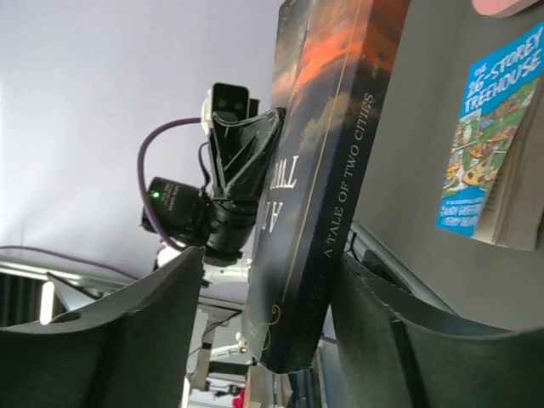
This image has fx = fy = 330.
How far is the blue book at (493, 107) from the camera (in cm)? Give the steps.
Actual size: about 19.6 cm
Edges: (452, 231), (516, 39)
Size in the image = sqrt((516 - 452)^2 + (231 - 39)^2) = 202 px
Distance from the camera = focal length * actual size / size in the image = 330 * 19.6 / 202 = 32.0 cm
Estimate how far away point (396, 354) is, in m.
0.066
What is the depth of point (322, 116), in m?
0.121
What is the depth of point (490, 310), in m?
0.316
